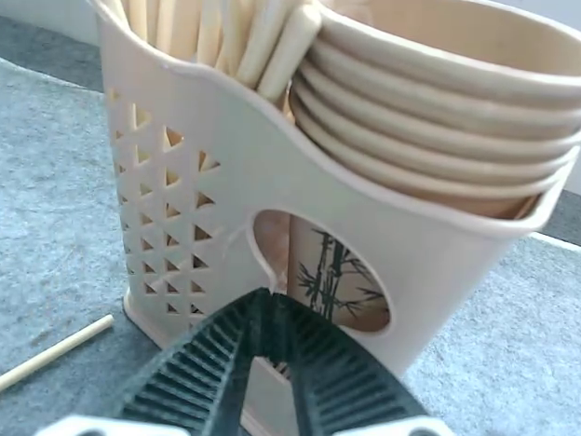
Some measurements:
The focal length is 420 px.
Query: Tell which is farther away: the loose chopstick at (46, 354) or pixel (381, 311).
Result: the loose chopstick at (46, 354)
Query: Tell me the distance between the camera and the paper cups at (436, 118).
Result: 77 millimetres
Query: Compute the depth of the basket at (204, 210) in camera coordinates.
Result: 139 millimetres
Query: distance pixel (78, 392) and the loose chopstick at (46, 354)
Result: 26 millimetres
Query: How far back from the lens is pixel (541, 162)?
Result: 82 millimetres
